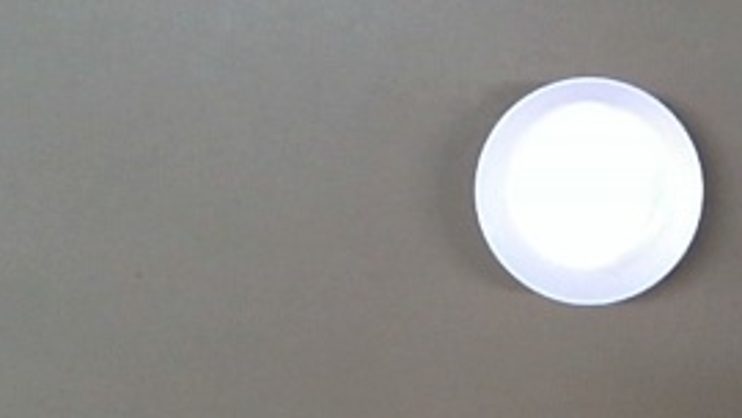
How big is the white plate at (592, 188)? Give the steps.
Actual size ≈ 12.6 cm
Edge pixels: (474, 192), (704, 192)
Size in the image = 704 - 474 = 230 px
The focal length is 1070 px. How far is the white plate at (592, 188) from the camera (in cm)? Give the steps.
Depth = focal length × actual size / size in the image = 1070 × 12.6 / 230 = 58.6 cm
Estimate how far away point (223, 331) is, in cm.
63.2
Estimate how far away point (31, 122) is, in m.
0.618
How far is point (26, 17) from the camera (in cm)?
60.8
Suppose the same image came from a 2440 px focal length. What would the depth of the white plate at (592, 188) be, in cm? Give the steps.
Depth = focal length × actual size / size in the image = 2440 × 12.6 / 230 = 133.7 cm
